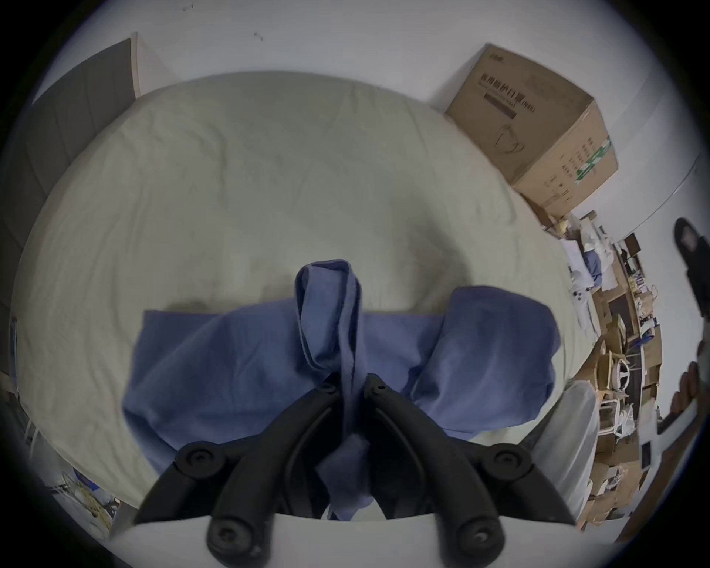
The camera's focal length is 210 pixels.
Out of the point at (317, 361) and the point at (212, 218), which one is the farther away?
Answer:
The point at (212, 218) is further away.
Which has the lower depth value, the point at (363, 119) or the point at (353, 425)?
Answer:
The point at (353, 425).
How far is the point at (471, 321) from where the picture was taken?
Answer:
About 6.6 in from the camera.
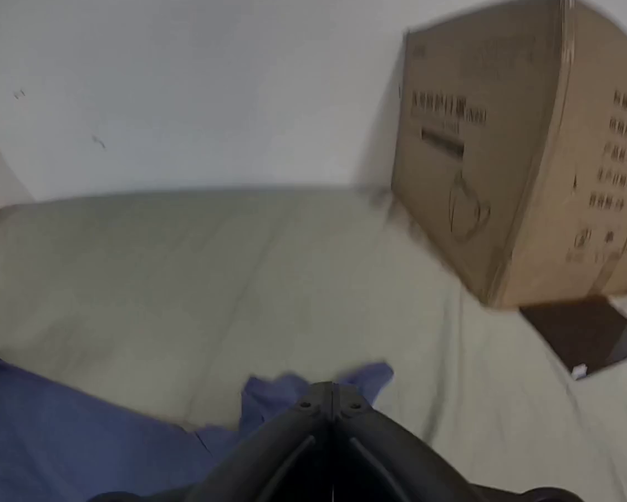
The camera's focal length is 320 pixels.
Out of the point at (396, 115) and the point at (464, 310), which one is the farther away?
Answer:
The point at (396, 115) is further away.
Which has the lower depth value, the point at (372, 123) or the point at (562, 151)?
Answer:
The point at (562, 151).
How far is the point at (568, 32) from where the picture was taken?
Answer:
About 9.3 in from the camera.
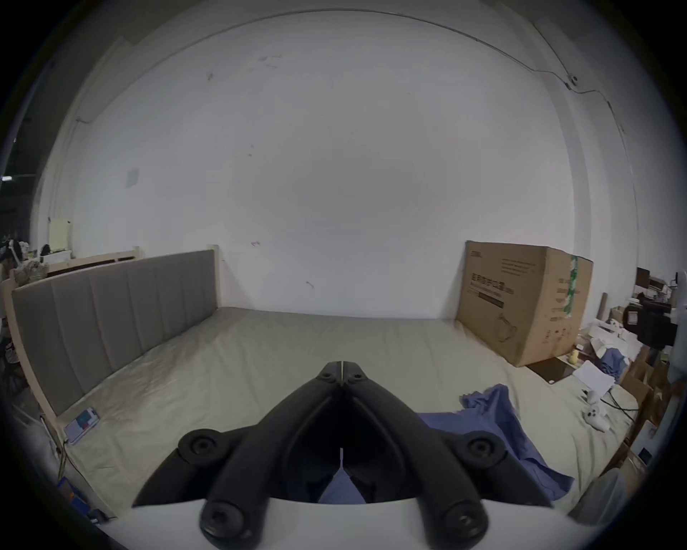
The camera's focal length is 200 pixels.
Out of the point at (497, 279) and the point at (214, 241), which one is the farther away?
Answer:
The point at (214, 241) is further away.
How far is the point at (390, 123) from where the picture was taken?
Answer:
About 38.2 in from the camera.
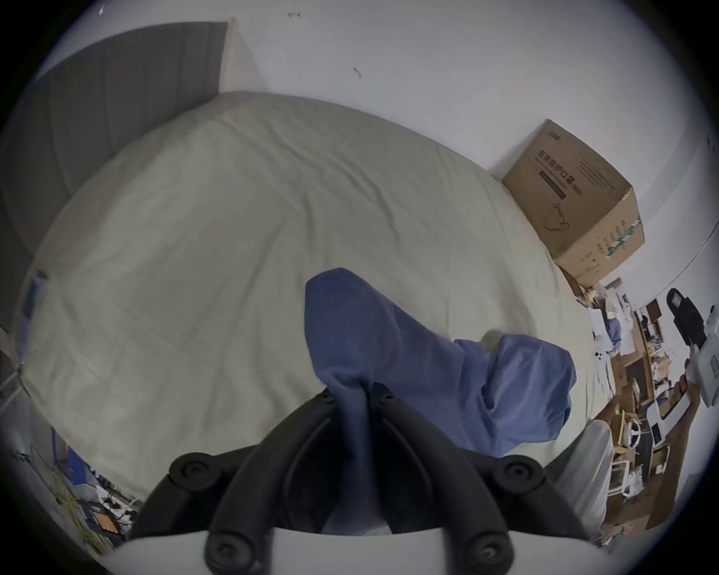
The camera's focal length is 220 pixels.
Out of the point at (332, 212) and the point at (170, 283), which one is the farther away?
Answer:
The point at (332, 212) is further away.
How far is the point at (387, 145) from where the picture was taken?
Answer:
About 22.1 in from the camera.
